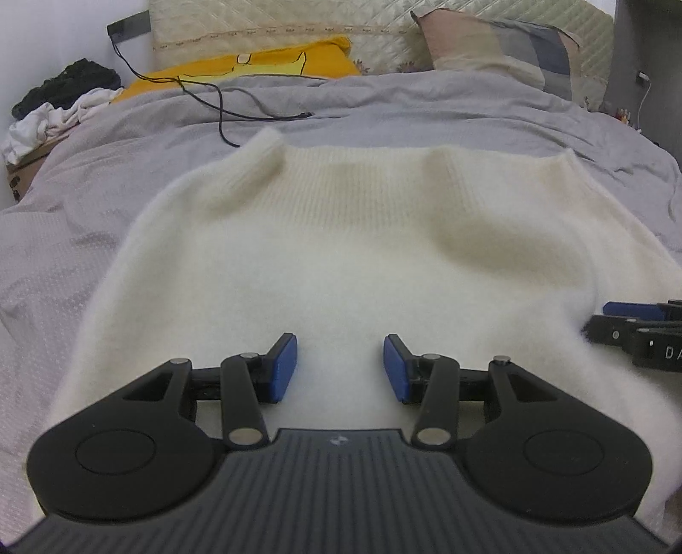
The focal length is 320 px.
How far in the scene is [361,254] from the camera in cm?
20.3

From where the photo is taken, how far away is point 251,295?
172 mm

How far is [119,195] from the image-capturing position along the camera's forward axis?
308mm

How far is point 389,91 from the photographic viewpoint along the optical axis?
511mm

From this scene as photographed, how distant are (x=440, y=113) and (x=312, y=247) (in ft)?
1.417

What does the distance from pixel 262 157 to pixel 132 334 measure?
0.520ft

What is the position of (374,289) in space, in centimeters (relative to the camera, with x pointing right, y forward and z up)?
(2.1, 18.4, -1.2)

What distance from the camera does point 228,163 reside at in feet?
0.717

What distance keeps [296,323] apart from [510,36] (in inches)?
42.12

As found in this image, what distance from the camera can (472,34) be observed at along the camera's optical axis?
666 millimetres

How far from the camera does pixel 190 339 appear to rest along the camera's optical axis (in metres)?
0.146

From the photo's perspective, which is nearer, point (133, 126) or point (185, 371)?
point (185, 371)

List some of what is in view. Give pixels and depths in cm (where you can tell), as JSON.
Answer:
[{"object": "checked pillow", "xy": [499, 47], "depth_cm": 68.0}, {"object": "black cable", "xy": [218, 105]}, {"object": "yellow cloth", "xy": [255, 67], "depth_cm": 59.5}, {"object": "grey bedcover", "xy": [76, 183], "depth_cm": 32.6}, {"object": "fluffy cream sweater", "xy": [362, 255], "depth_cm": 20.3}, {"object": "quilted headboard", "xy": [277, 21], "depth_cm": 70.6}]

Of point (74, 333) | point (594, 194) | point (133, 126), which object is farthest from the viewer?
point (133, 126)

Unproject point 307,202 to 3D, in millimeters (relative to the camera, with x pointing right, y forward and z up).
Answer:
(-22, 228, 48)

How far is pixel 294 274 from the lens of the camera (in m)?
0.188

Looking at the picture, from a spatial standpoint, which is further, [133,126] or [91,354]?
[133,126]

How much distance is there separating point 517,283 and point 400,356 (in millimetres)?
106
